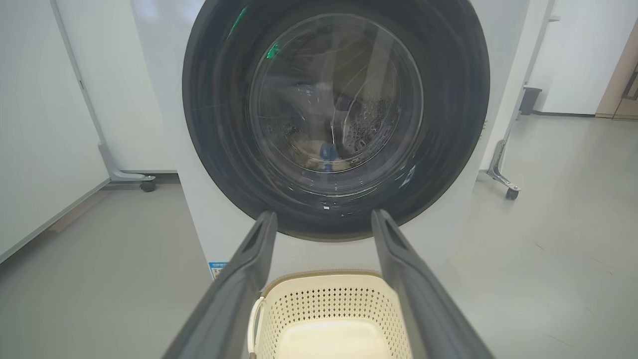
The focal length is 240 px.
The actual distance between the door located at [214, 124] and the basket located at [324, 304] is close to 42.6 cm.
Comparing how far point [461, 147] and point [222, 260] are from the camera, the farther is point [222, 260].
In camera coordinates, the basket located at [324, 304] has a depth of 53.7 cm.
In this image, the depth of the door located at [214, 124] is roughly 39.4 cm.
When point [165, 21] and point [352, 259] are compared by distance to the camera, the closer is point [165, 21].
Along the camera's viewing axis, point [366, 260] is 57.5 cm out.
The camera's distance to point [206, 235] comes out to 52.8 cm.
The vector from point [352, 259] to point [331, 210] has a length of 17.2 cm.
